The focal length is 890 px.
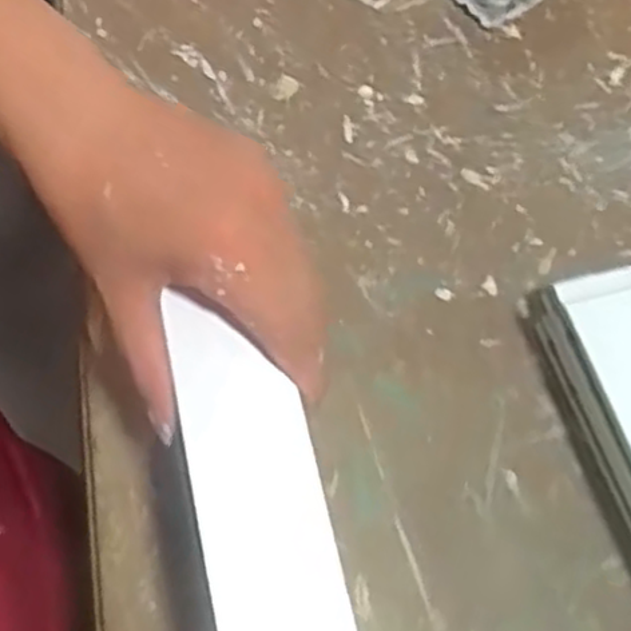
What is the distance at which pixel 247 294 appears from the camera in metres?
0.28

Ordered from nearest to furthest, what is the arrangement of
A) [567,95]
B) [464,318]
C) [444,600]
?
[444,600] < [464,318] < [567,95]

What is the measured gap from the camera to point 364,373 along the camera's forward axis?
0.41 metres

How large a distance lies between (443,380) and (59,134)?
20.8cm

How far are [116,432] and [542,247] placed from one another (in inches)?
8.35

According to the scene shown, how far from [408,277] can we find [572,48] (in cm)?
16.0

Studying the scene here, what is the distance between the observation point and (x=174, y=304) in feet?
1.02

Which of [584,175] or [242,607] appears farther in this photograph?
[584,175]

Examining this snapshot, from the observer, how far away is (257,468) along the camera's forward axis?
0.30 m

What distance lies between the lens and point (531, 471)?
0.41 meters

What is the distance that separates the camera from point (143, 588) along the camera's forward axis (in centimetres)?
37.2

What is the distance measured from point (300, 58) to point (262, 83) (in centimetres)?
2.5

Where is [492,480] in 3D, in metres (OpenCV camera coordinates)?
(0.071, 0.065, 0.402)

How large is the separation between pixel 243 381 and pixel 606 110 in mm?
265

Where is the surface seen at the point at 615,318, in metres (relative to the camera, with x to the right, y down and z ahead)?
(0.118, -0.001, 0.378)

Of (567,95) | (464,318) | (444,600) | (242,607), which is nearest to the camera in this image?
(242,607)

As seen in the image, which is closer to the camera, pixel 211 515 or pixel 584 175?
pixel 211 515

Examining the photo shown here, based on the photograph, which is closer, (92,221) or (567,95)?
(92,221)

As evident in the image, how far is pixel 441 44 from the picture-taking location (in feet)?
1.53

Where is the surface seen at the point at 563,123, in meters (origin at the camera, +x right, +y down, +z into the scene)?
(0.124, -0.098, 0.458)

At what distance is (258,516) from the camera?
0.30 metres

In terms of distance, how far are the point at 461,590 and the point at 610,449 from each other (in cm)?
8.0

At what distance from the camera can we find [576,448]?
16.09 inches
